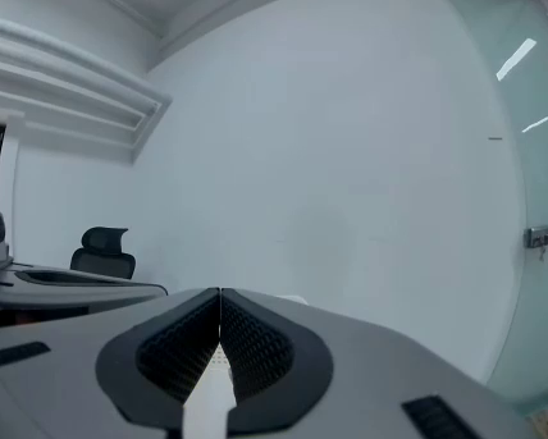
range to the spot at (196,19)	110.2 centimetres
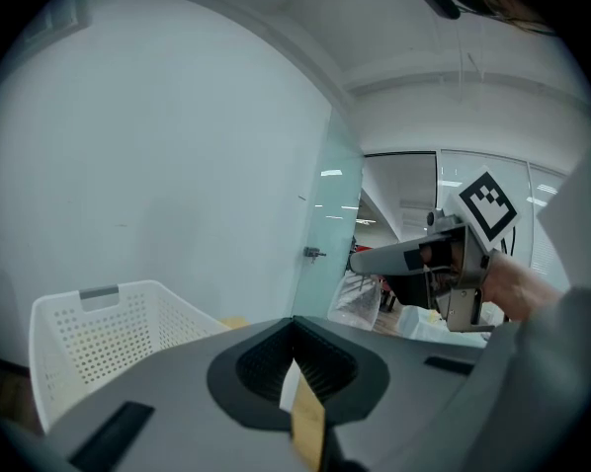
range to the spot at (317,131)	117.2 centimetres
